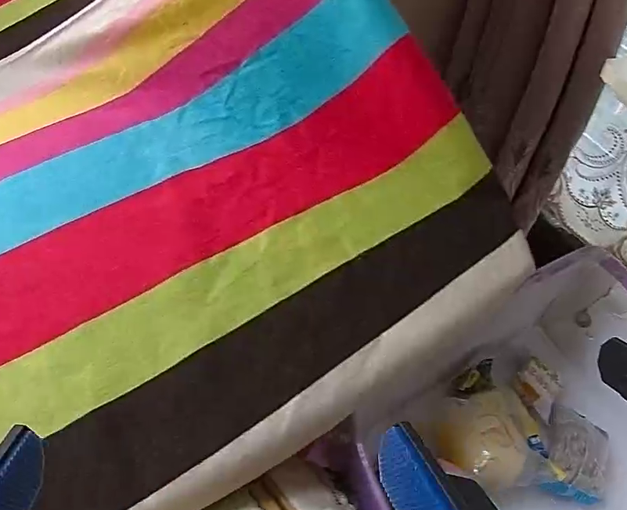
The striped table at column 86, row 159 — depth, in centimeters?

28.5

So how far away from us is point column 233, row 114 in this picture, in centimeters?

33.2

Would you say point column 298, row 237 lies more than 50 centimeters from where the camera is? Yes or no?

No

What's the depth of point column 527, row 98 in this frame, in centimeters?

72.5

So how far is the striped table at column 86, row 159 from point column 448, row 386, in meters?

0.310

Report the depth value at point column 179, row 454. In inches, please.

7.0

